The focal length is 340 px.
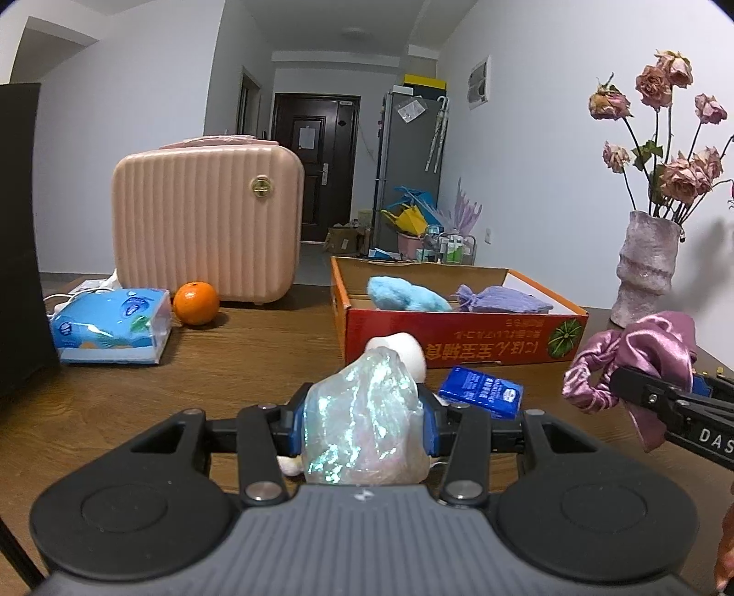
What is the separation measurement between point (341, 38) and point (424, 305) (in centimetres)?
417.6

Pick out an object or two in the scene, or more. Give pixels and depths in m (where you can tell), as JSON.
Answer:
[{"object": "tissue pack", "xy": [110, 328], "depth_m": 0.284}, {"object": "orange cardboard box", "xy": [459, 342], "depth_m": 0.362}, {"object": "lilac pouch", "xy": [496, 300], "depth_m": 0.406}, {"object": "blue packet", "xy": [482, 392], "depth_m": 0.289}, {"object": "white foam roll", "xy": [404, 351]}, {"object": "iridescent plastic pouch", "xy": [363, 422], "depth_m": 0.115}]

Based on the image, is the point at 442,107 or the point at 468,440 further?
the point at 442,107

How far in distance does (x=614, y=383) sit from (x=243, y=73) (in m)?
3.748

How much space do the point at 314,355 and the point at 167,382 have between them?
16.5 centimetres

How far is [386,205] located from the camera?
2902mm

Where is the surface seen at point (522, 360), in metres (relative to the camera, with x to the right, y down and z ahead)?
(0.194, 0.067, 0.392)

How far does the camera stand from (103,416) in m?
0.227

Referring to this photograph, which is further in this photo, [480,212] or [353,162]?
[353,162]

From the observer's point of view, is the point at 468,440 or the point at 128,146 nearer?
the point at 468,440

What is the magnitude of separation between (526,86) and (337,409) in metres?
1.817

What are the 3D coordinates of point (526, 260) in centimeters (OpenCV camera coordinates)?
(72.6, -20.9, 141.8)

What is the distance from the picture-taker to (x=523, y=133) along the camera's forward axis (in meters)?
1.389

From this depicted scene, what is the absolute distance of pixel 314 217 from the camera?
465.0 centimetres

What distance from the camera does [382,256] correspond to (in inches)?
114.82

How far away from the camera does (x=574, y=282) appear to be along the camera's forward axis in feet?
3.512

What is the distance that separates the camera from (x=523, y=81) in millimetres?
1310

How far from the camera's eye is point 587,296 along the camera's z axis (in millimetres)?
986
